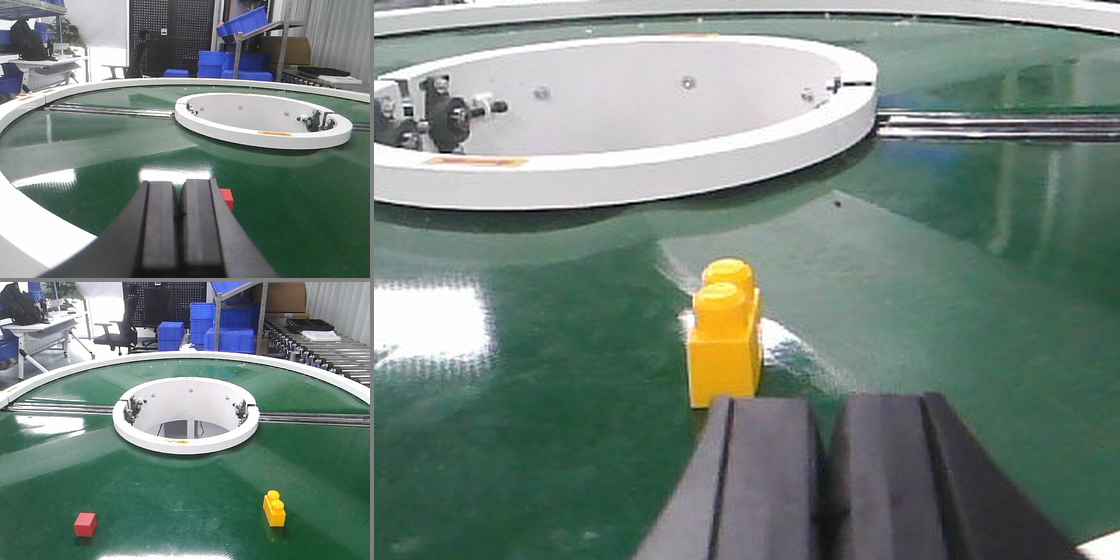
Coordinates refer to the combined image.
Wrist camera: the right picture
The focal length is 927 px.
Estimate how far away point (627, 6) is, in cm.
180.2
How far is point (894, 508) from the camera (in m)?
0.09
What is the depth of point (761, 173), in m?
0.78
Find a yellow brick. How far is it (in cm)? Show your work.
Pixel: (725, 338)
Edges: (687, 334), (761, 334)
Apparent size = 761 - 687 = 74 px
Real size ≈ 3.6 cm
Distance from the camera = focal length × real size / apparent size = 927 × 3.6 / 74 = 45.1 cm
